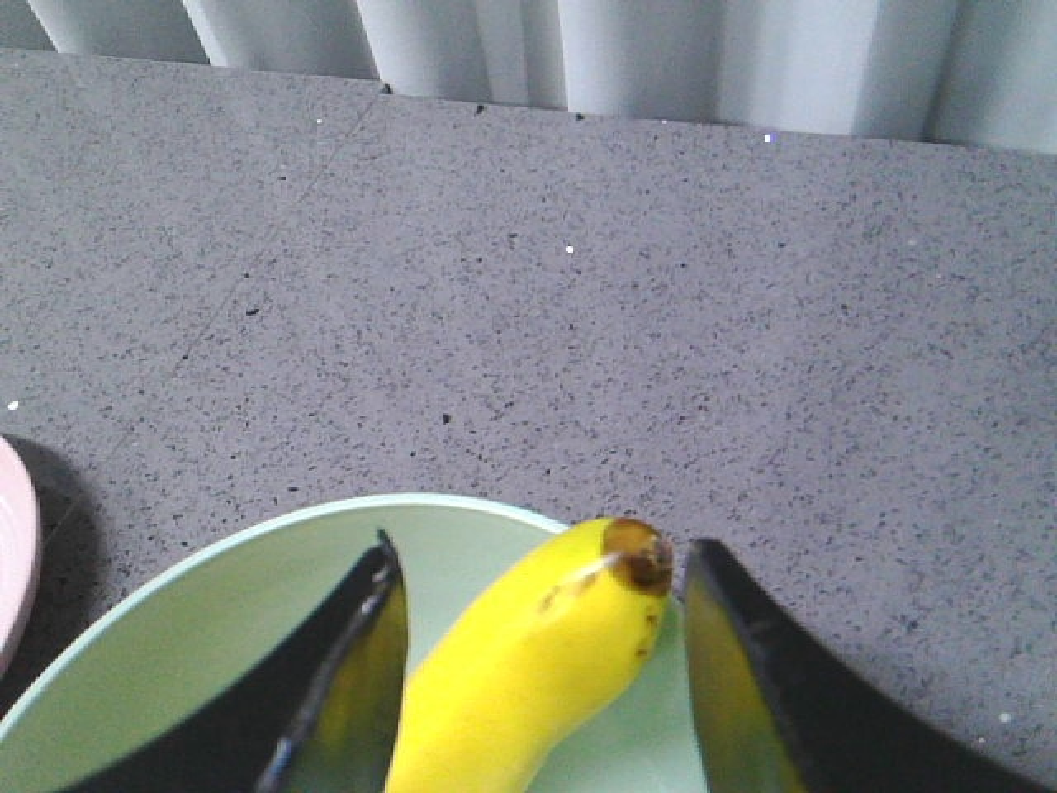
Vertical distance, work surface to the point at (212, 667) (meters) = 0.064
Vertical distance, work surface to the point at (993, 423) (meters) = 0.000
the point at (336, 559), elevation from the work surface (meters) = 0.081
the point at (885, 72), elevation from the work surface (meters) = 0.040
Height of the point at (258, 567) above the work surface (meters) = 0.086
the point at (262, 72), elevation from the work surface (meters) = 0.000
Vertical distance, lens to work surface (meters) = 0.278
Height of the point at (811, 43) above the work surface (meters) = 0.050
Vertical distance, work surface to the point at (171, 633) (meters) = 0.080
